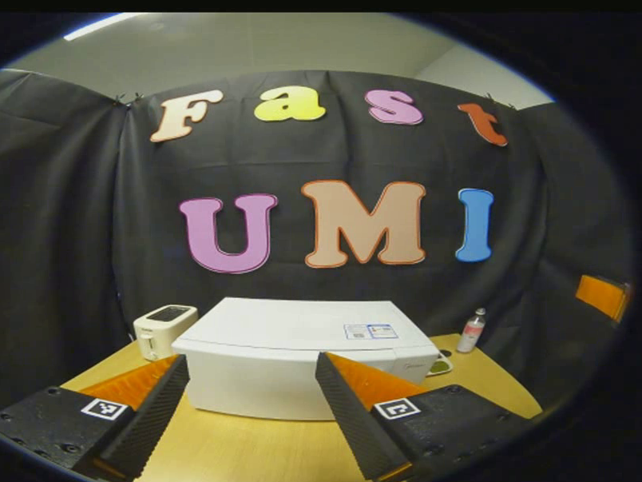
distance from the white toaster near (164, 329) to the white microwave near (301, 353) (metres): 0.401
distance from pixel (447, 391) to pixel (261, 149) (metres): 0.791
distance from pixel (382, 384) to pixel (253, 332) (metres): 0.319
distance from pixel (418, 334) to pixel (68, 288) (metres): 0.890
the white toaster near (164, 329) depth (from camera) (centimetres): 50.0
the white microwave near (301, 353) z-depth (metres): 0.325
